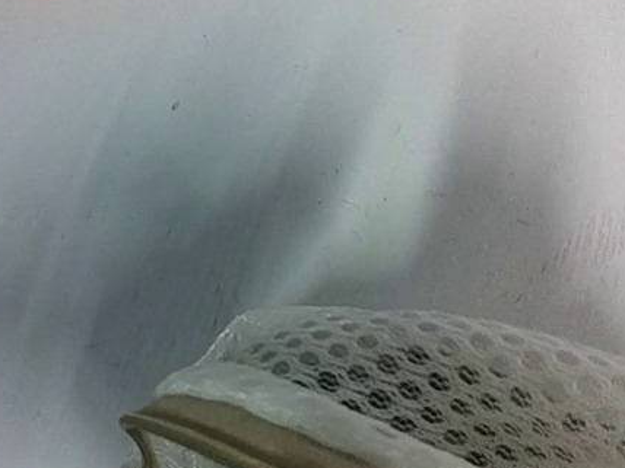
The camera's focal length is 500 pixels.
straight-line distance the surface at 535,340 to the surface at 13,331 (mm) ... 236
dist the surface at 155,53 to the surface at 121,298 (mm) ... 134
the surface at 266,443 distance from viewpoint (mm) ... 75
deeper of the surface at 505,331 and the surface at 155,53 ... surface at 155,53
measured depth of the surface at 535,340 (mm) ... 138
